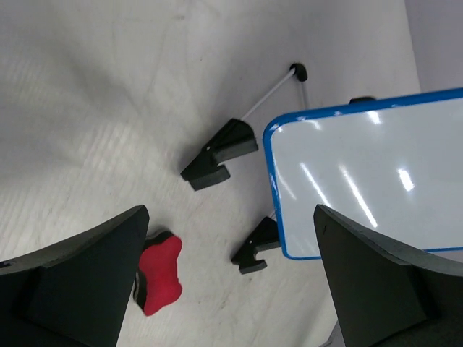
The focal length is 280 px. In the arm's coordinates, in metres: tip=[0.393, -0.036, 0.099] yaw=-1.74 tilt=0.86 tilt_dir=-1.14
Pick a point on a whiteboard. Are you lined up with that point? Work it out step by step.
Whiteboard: at (381, 162)
Spot straight below the gripper: (145, 163)
Error right in the image ≈ 0.138 m
Error up in the image ≈ -0.005 m
Image right, in the arm's axes = (cos(yaw), sin(yaw)) = (cos(-1.74), sin(-1.74)) = (-0.168, -0.986)
Image up, in the arm's axes = (-sin(yaw), cos(yaw)) = (0.986, -0.168)
Move = error right * image right + error up * image up = 0.138 * (-0.168, -0.986) + (-0.005) * (0.986, -0.168) = (-0.028, -0.135) m
Target = tip + move = (0.393, -0.036) + (-0.028, -0.135) = (0.365, -0.171) m
Distance to move = sqrt((-0.028)^2 + (-0.135)^2) = 0.138 m
Lined up (within 0.02 m)? 0.138 >= 0.02, so no
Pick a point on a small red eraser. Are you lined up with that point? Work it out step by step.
Small red eraser: at (158, 287)
Spot straight below the gripper: (145, 163)
Error right in the image ≈ -0.013 m (measured parallel to the ground, though from here the point appears right of the landing spot)
Error up in the image ≈ -0.104 m
Image right, in the arm's axes = (cos(yaw), sin(yaw)) = (cos(-1.74), sin(-1.74)) = (-0.168, -0.986)
Image up, in the arm's axes = (-sin(yaw), cos(yaw)) = (0.986, -0.168)
Move = error right * image right + error up * image up = -0.013 * (-0.168, -0.986) + (-0.104) * (0.986, -0.168) = (-0.100, 0.030) m
Target = tip + move = (0.393, -0.036) + (-0.100, 0.030) = (0.293, -0.006) m
Distance to move = sqrt((-0.100)^2 + 0.030^2) = 0.104 m
Lined up (within 0.02 m)? 0.104 >= 0.02, so no
